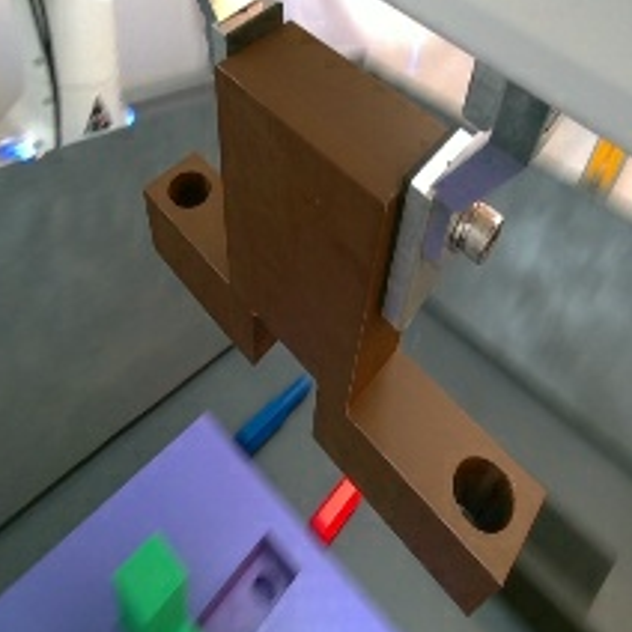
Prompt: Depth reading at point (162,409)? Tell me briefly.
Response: The camera is 473 millimetres from point (162,409).

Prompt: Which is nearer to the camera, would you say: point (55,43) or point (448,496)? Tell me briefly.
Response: It looks like point (448,496) is nearer.

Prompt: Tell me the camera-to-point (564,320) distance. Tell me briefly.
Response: 595 millimetres or so.

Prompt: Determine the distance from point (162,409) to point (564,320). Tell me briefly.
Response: About 489 millimetres apart.

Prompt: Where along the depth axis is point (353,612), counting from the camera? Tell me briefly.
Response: Close to 337 millimetres.

